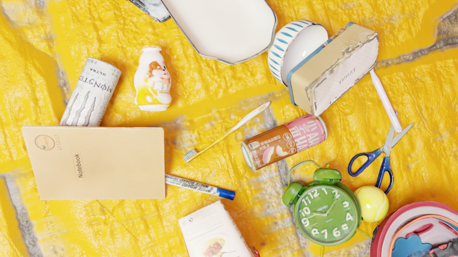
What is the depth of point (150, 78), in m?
0.525
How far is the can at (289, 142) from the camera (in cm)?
58.6
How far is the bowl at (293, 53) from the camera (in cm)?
57.6
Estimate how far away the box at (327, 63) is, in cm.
57.2
